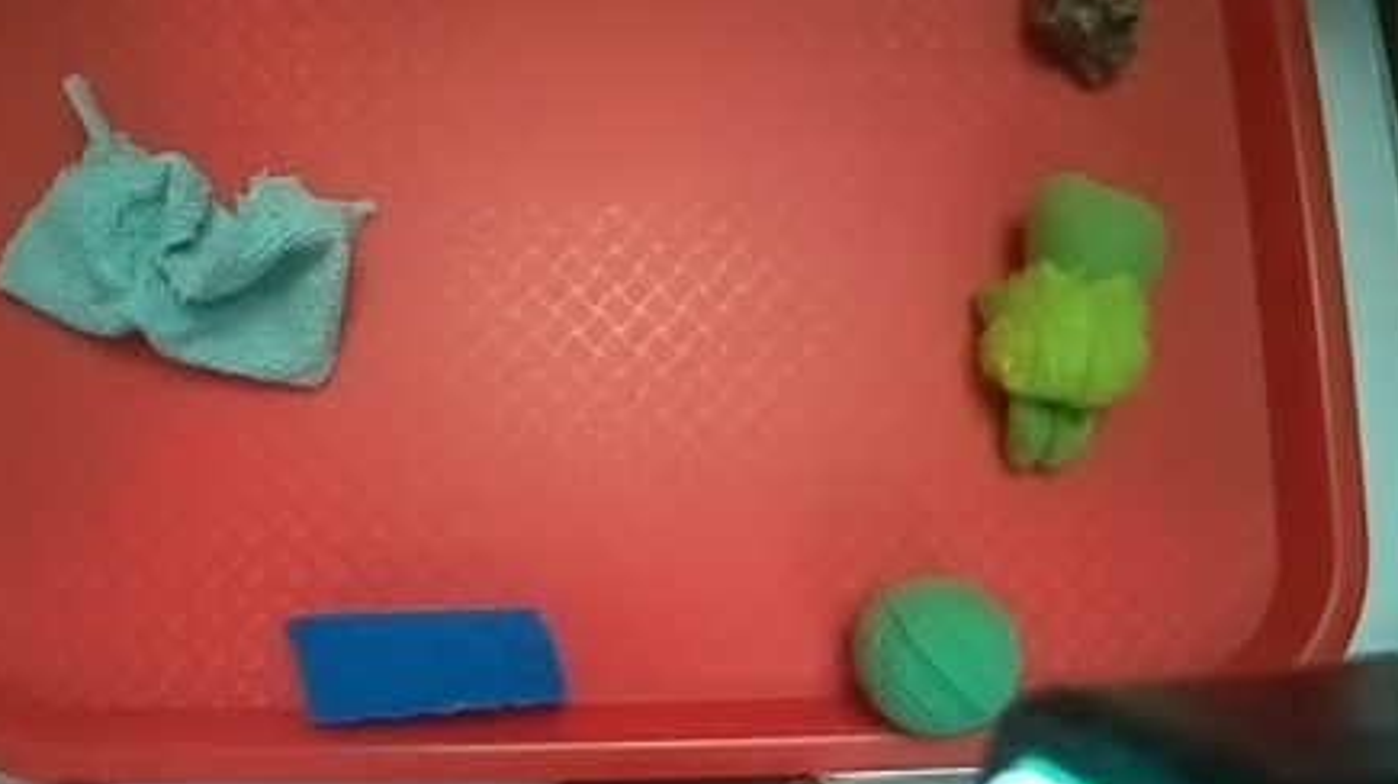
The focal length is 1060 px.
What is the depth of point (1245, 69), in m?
0.308
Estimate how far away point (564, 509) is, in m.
0.301
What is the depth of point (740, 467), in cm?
30.2
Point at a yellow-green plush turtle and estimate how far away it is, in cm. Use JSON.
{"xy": [1071, 316], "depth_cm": 27.1}
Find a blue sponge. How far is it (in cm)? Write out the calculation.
Pixel: (422, 660)
Endpoints: (301, 671), (561, 661)
Size in pixels = √((561 − 301)² + (671 − 661)²) = 260 px
Physical size ≈ 7.0 cm
Depth = focal length × physical size ÷ size in pixels = 1060 × 7.0 ÷ 260 = 28.5 cm
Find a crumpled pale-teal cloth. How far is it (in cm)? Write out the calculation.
Pixel: (188, 271)
Endpoints: (47, 192), (343, 310)
Size in pixels = √((343 − 47)² + (310 − 192)²) = 319 px
Physical size ≈ 9.4 cm
Depth = focal length × physical size ÷ size in pixels = 1060 × 9.4 ÷ 319 = 31.2 cm
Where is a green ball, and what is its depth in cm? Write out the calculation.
Pixel: (936, 653)
Endpoints: (880, 713), (991, 601)
Size in pixels = √((991 − 880)² + (713 − 601)²) = 158 px
Physical size ≈ 4.0 cm
Depth = focal length × physical size ÷ size in pixels = 1060 × 4.0 ÷ 158 = 26.8 cm
